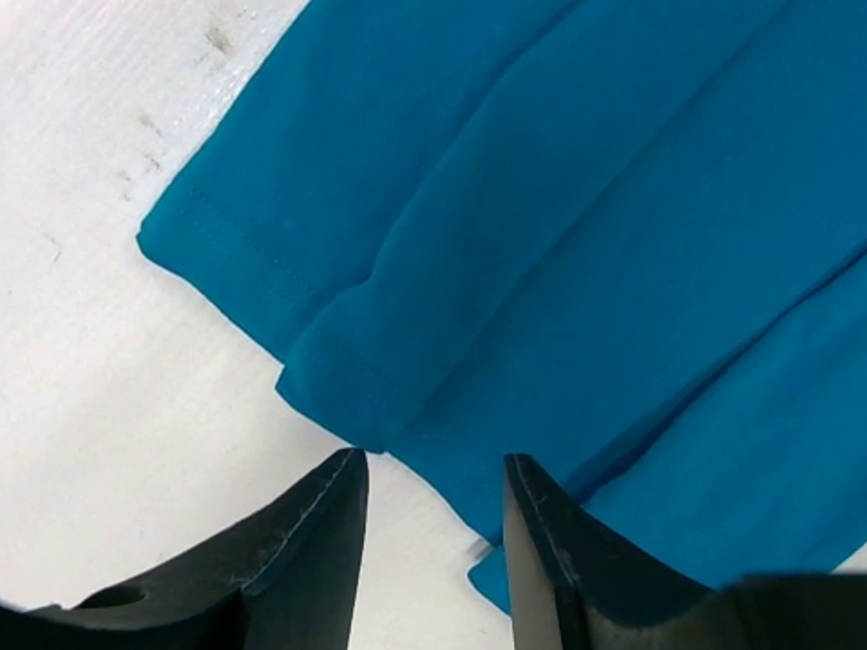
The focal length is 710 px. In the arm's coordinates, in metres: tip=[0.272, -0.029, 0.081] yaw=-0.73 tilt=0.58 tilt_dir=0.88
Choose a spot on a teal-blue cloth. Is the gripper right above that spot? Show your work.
Teal-blue cloth: pixel (670, 219)
Where the gripper would land: (446, 386)
Gap right in the picture ≈ 0.061 m
Gap up in the picture ≈ 0.046 m
Picture right, in the arm's axes = (cos(yaw), sin(yaw)) = (cos(-0.73), sin(-0.73)) = (0.745, -0.667)
Picture up, in the arm's axes = (-sin(yaw), cos(yaw)) = (0.667, 0.745)
Move = gap right · picture right + gap up · picture up = 0.061 · (0.745, -0.667) + 0.046 · (0.667, 0.745) = (0.076, -0.006) m
New position = tip + move = (0.272, -0.029) + (0.076, -0.006) = (0.348, -0.035) m
Length of the move = √(0.076² + (-0.006)²) = 0.076 m
Lined up (within 0.02 m)? 0.076 ≥ 0.02, so no
